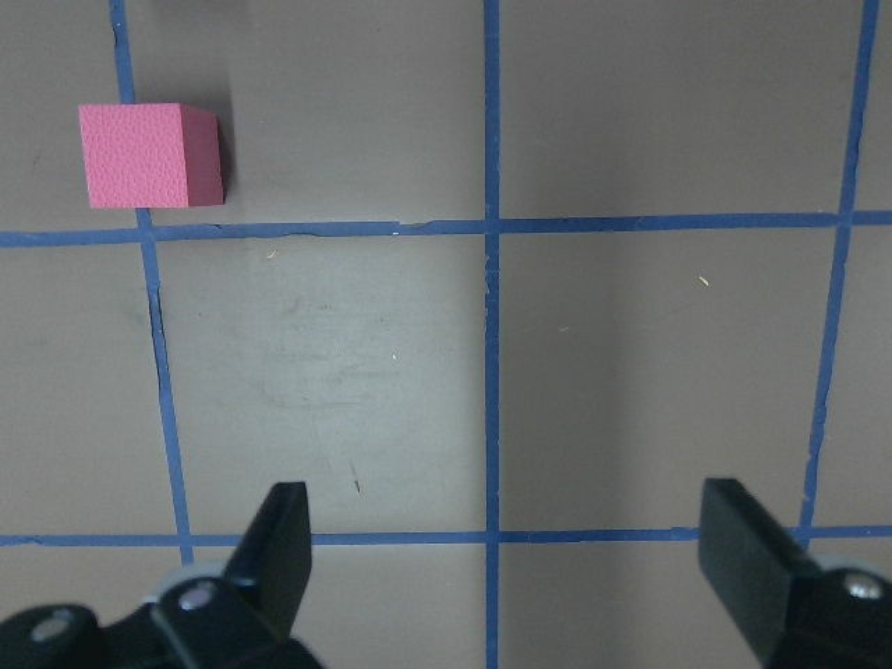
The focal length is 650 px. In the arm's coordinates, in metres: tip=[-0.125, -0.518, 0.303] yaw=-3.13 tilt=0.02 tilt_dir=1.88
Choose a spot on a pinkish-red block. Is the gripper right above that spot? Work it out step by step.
Pinkish-red block: at (149, 154)
Going straight down, the gripper lands at: (481, 290)
Error right in the picture ≈ -0.193 m
Error up in the picture ≈ 0.094 m
Picture right, in the arm's axes = (cos(yaw), sin(yaw)) = (cos(-3.13), sin(-3.13)) = (-1.000, -0.012)
Picture up, in the arm's axes = (-sin(yaw), cos(yaw)) = (0.012, -1.000)
Move = error right * picture right + error up * picture up = -0.193 * (-1.000, -0.012) + 0.094 * (0.012, -1.000) = (0.194, -0.092) m
Target = tip + move = (-0.125, -0.518) + (0.194, -0.092) = (0.069, -0.610) m
Length of the move = sqrt(0.194^2 + (-0.092)^2) = 0.215 m
Lined up (within 0.02 m)? 0.215 >= 0.02, so no
